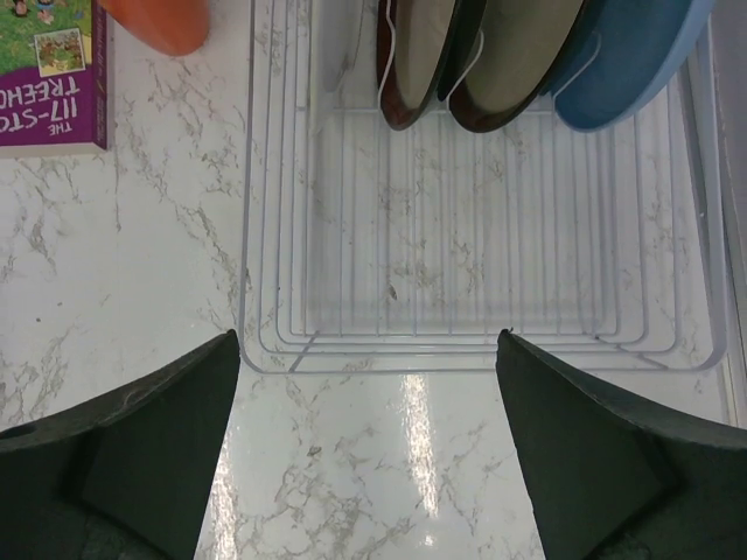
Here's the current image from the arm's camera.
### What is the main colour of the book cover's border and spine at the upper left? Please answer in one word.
Purple

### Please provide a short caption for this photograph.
A wire dish rack holding several dishes stands on a marble-patterned surface between two dark gripper fingers.

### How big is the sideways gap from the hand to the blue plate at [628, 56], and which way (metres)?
right by 0.174 m

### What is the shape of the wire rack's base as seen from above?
The base of the wire rack is roughly rectangular.

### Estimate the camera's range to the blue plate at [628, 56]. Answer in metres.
0.300 m

